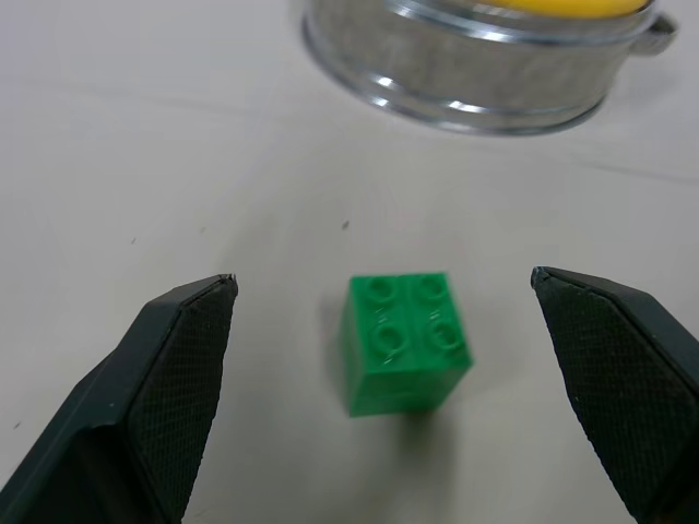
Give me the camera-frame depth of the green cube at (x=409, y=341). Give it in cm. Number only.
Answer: 11.6
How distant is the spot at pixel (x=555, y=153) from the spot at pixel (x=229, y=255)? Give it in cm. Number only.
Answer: 19.5
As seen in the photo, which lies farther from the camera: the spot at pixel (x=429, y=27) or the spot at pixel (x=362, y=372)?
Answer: spot at pixel (x=429, y=27)
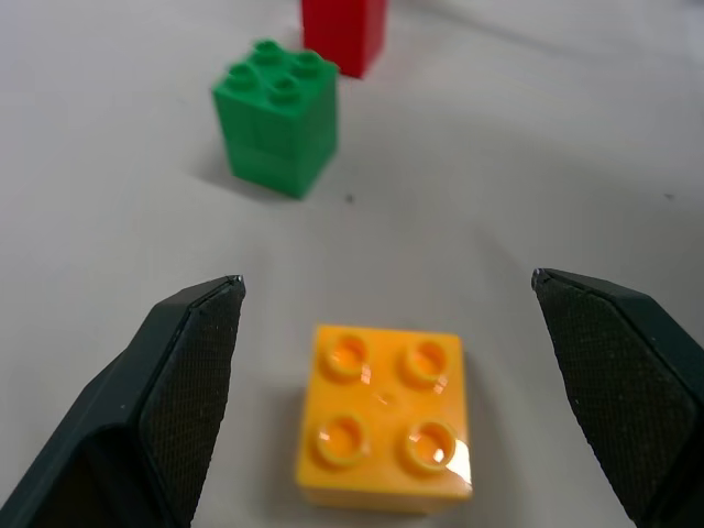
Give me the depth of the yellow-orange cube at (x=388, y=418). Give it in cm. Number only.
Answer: 8.9
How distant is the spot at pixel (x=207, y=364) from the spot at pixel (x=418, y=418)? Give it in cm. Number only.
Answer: 4.3
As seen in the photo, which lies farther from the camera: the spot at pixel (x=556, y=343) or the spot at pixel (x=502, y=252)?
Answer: spot at pixel (x=502, y=252)
